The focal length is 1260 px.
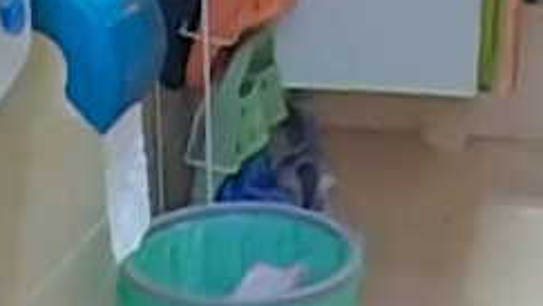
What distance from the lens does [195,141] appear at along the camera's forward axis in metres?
1.626

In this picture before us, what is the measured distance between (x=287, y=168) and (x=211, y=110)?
42.6 centimetres

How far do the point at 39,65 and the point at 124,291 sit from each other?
0.368m

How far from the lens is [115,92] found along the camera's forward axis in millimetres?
1087

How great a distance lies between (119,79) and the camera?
3.550 ft

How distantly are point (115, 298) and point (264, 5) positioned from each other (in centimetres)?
39.1

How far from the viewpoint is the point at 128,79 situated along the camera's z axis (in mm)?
1097

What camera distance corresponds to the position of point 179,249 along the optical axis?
4.848ft

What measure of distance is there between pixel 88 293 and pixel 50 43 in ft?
1.431

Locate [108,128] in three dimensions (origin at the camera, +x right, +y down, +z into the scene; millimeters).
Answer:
(-146, -22, 1126)

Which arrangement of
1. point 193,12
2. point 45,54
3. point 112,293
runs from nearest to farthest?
point 45,54 → point 112,293 → point 193,12

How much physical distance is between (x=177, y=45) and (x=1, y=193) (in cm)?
33.7

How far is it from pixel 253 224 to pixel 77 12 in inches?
18.49

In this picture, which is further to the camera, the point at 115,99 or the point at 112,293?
the point at 112,293

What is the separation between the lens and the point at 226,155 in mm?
1658

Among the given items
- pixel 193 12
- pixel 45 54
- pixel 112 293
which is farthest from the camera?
pixel 193 12

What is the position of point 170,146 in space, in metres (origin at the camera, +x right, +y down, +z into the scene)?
(-0.129, -0.009, 1.613)

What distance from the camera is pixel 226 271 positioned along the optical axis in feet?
4.989

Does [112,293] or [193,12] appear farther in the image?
[193,12]

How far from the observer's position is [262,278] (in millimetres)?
1383

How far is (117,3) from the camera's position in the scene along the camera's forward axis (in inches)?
44.36

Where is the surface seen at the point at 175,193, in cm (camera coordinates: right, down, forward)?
(-12.6, 5.3, 165.5)
